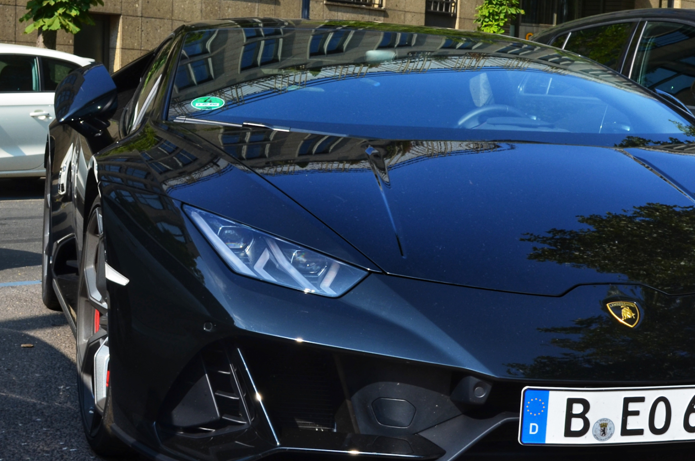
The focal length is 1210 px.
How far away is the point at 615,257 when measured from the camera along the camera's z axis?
291 centimetres

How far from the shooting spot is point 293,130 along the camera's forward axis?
3.53m

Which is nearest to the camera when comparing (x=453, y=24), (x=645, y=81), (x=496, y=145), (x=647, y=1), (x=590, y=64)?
(x=496, y=145)

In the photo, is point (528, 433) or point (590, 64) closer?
point (528, 433)

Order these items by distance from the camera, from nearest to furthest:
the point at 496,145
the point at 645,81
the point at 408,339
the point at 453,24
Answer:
the point at 408,339 < the point at 496,145 < the point at 645,81 < the point at 453,24

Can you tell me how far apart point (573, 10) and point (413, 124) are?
92.7ft

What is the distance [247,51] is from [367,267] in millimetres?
1618

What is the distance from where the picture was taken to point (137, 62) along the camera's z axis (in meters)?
5.31

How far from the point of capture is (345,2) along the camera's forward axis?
2543 centimetres

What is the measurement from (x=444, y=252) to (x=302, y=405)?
49 centimetres

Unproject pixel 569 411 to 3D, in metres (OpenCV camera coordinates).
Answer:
(0.49, 0.40, 2.63)

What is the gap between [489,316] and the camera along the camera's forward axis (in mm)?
2691

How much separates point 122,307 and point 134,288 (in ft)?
0.24

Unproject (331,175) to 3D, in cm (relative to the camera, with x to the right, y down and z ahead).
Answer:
(-4, -14, 314)

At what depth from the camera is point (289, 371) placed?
2684 millimetres

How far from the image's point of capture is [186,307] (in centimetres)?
277

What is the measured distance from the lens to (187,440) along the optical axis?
9.09 feet

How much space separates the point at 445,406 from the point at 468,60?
1.87m

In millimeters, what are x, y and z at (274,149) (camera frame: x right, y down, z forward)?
(-197, -220, 3313)

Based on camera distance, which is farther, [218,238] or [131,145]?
[131,145]

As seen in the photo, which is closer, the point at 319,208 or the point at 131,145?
the point at 319,208

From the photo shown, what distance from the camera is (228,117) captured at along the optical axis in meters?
3.65

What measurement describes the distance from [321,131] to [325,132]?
0.01m
